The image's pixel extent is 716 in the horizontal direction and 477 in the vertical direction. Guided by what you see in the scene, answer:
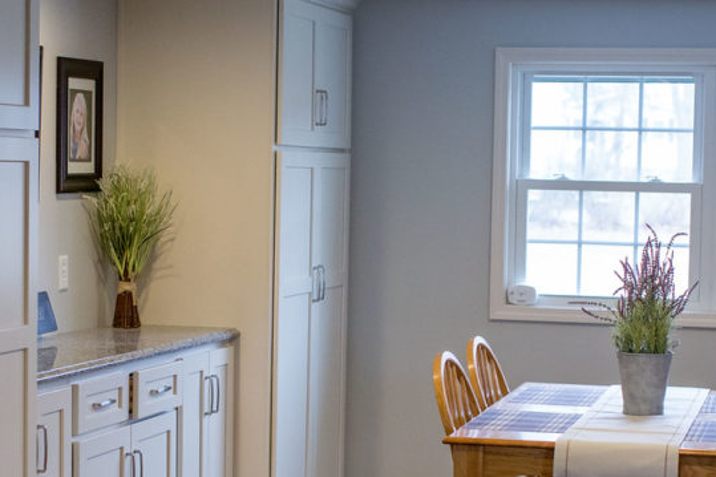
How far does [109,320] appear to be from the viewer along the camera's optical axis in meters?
5.58

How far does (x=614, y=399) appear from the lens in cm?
488

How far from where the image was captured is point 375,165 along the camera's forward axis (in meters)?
6.47

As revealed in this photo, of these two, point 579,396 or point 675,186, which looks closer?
point 579,396

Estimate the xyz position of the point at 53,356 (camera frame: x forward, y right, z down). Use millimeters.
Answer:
(4479, -937, 363)

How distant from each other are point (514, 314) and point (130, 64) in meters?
1.98

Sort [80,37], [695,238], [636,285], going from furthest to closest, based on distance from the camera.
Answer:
1. [695,238]
2. [80,37]
3. [636,285]

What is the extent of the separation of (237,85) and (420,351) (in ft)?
5.18

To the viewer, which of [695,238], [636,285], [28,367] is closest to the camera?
[28,367]

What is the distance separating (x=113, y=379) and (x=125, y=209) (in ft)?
3.31

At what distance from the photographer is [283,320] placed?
5.66 metres

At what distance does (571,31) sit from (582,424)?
251cm

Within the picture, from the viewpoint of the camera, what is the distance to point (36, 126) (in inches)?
150

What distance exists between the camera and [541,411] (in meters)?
4.61

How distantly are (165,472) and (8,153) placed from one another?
168cm

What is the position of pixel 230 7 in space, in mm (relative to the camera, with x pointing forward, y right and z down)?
(5543, -478, -864)

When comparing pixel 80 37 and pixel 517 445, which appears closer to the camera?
pixel 517 445

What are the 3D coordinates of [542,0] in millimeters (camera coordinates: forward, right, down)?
(6363, 783, -1008)

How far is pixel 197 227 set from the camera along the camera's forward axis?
221 inches

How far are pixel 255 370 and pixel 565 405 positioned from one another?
1.36 m

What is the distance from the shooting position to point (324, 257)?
20.1ft

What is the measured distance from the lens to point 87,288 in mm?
5418

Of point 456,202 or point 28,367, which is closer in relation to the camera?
point 28,367
